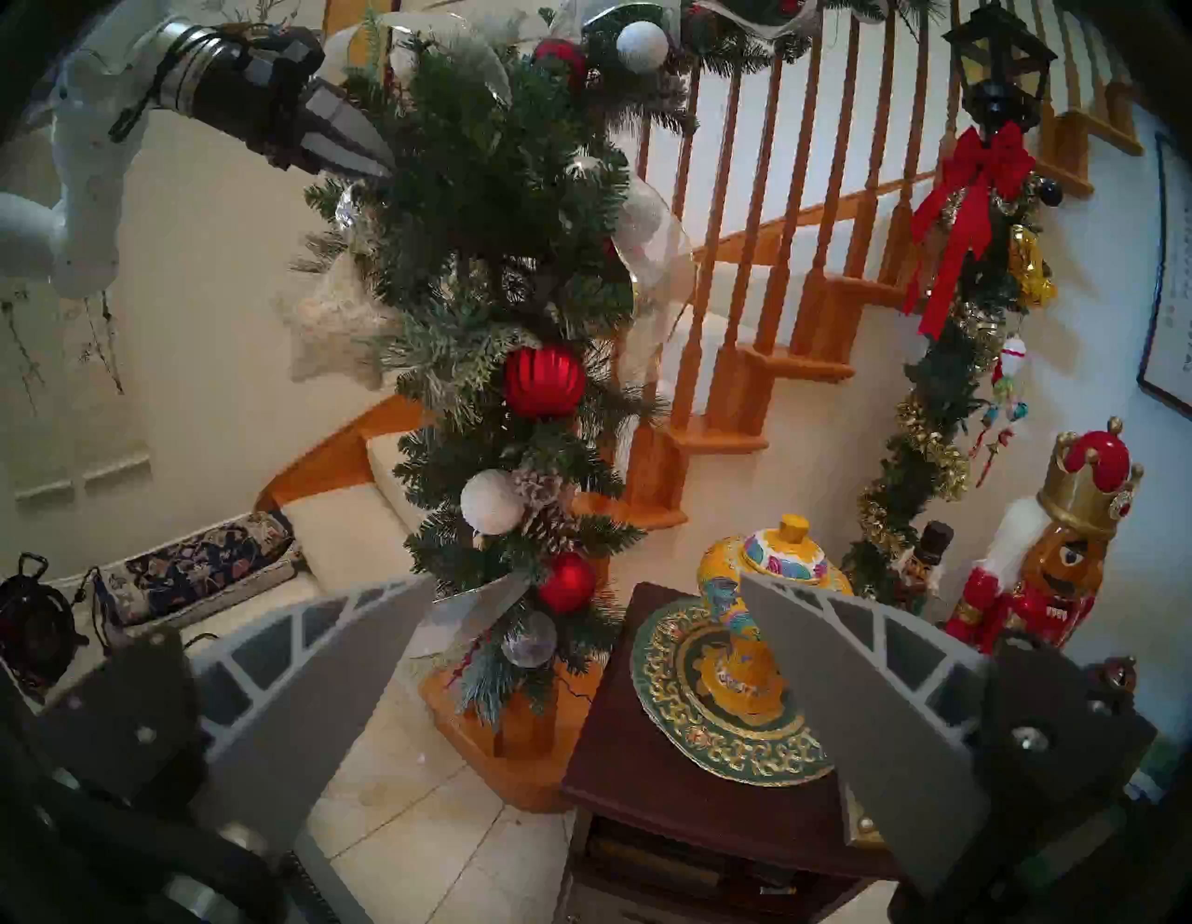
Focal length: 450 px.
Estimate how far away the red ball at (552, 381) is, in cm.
40.5
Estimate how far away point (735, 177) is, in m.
0.88
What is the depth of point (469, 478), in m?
0.48
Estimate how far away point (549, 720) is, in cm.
83.8
